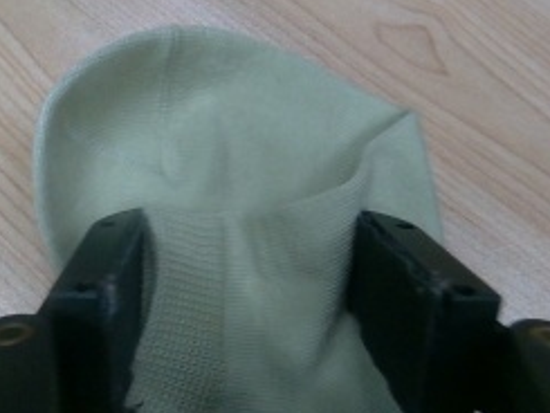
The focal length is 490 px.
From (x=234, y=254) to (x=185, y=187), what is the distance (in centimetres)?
1.8

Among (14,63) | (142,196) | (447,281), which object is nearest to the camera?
(447,281)

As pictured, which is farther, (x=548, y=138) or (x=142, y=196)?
(x=548, y=138)

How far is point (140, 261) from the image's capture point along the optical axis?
0.082 metres

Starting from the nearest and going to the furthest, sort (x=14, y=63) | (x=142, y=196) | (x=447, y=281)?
(x=447, y=281), (x=142, y=196), (x=14, y=63)

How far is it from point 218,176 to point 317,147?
0.069ft

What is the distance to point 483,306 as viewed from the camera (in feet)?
0.231

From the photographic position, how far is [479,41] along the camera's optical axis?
0.138m

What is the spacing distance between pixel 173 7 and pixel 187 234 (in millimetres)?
71

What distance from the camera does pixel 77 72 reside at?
87 millimetres

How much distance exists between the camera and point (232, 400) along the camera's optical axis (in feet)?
0.269

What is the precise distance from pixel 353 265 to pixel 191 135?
0.132ft

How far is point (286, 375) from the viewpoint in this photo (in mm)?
85

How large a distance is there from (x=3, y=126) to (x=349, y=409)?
0.326 ft

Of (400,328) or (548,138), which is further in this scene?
(548,138)

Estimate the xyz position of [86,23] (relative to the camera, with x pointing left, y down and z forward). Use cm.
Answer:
(4.9, -4.7, 12.2)

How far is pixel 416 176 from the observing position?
103 mm

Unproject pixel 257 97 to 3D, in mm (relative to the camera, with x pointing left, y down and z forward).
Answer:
(4, -22, 102)

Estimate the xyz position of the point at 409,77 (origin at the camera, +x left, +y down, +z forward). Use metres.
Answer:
(-0.033, -0.033, 0.131)

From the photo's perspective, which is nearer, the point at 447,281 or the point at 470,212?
the point at 447,281

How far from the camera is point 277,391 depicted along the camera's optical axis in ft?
0.275

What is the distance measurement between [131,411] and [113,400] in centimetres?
1.1

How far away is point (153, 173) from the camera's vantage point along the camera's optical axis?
0.094 metres
